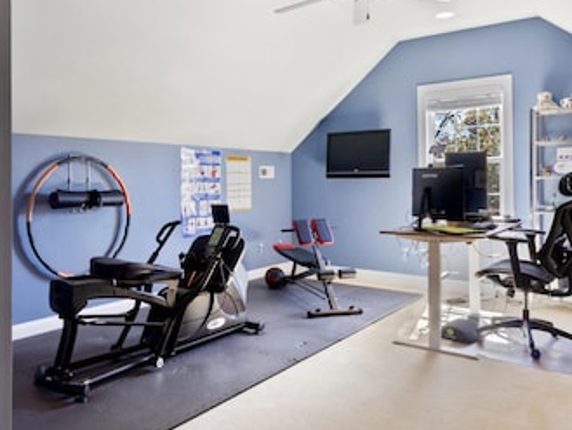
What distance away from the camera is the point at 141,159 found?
201 inches

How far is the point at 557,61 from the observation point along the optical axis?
5475mm

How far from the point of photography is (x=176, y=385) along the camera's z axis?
10.5 ft

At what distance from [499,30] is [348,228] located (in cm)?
290

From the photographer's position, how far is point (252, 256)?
6746mm

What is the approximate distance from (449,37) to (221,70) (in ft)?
9.35

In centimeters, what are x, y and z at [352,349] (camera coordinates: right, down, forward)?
(48, 100, 402)

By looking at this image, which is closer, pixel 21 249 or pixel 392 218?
pixel 21 249

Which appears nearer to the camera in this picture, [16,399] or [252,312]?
[16,399]

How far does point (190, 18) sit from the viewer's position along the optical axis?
4.02 metres

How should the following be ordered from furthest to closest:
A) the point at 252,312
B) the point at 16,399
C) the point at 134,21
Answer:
the point at 252,312 > the point at 134,21 > the point at 16,399

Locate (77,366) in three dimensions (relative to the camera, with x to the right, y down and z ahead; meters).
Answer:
(-1.36, 0.98, 3.28)

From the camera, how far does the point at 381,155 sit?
6505 mm

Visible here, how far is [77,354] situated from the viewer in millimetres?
3692

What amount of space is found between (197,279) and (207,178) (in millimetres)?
2393

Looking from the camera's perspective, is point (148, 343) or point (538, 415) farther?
point (148, 343)

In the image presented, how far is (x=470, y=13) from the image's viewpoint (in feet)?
17.5

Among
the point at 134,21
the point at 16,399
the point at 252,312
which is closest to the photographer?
the point at 16,399

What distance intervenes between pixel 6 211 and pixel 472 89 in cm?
530

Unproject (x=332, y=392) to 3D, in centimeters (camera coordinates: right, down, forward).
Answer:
(27, 106, 321)

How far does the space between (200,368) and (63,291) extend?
1.08 m

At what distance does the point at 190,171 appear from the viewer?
5689 millimetres

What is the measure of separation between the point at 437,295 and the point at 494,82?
2924mm
